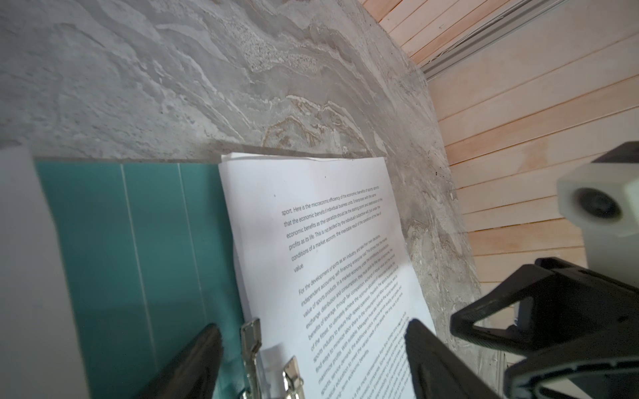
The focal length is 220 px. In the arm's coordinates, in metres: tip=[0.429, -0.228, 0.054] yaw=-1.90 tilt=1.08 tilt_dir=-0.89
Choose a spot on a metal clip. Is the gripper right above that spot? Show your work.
Metal clip: pixel (249, 330)
Spot straight below the gripper: (265, 328)
Gap right in the picture ~ -0.016 m
Gap up in the picture ~ 0.001 m
Picture right, in the arm's axes = (cos(yaw), sin(yaw)) = (cos(-1.90), sin(-1.90)) = (-0.323, -0.946)
Picture up, in the arm's axes = (-sin(yaw), cos(yaw)) = (0.946, -0.323)
Move = gap right * picture right + gap up * picture up = -0.016 * (-0.323, -0.946) + 0.001 * (0.946, -0.323) = (0.006, 0.015) m
Target = tip + move = (0.429, -0.228) + (0.006, 0.015) = (0.435, -0.213) m
Length of the move = sqrt(0.006**2 + 0.015**2) = 0.016 m
Lined up (within 0.02 m)? 0.016 < 0.02, so yes
